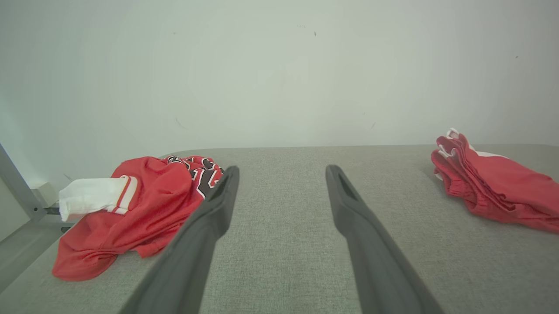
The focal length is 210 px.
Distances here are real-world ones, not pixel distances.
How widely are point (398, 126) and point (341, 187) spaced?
63.9 cm

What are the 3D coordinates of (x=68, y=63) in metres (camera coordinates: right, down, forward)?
(-0.584, -0.285, 0.558)

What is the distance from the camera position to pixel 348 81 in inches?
22.63

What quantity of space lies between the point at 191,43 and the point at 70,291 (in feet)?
1.825

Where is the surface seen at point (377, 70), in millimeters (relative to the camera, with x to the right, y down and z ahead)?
(266, -255, 563)

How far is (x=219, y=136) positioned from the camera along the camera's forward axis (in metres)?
0.644

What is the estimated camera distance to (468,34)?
0.522 metres

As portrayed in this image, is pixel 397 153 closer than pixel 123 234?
No

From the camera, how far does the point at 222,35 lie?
1.744 feet

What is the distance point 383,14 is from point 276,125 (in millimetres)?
386

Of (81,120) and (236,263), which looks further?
(81,120)

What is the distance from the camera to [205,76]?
0.572 metres

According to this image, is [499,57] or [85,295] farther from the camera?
[499,57]

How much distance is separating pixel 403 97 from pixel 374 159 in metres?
0.311

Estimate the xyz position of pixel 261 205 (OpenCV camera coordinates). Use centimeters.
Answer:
(-2.4, 5.6, 29.8)

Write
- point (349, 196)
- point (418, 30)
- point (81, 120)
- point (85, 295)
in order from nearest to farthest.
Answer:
point (349, 196)
point (85, 295)
point (418, 30)
point (81, 120)

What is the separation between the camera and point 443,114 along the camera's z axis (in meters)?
0.611

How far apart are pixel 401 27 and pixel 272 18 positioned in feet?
1.066

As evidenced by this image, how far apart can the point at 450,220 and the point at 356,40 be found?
477mm

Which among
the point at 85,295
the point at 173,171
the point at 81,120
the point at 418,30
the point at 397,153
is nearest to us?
the point at 85,295

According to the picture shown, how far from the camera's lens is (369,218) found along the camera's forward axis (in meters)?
0.079

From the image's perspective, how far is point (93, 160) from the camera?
2.247 ft

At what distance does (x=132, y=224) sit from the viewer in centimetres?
22.7
